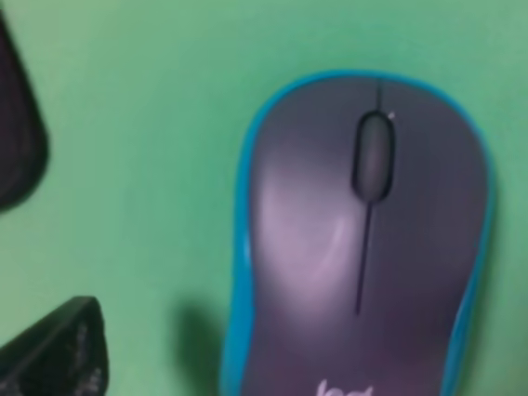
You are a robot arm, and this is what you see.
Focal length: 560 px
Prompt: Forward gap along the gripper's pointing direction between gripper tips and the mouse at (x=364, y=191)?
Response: 11 millimeters

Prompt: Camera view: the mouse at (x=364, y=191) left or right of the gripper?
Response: right

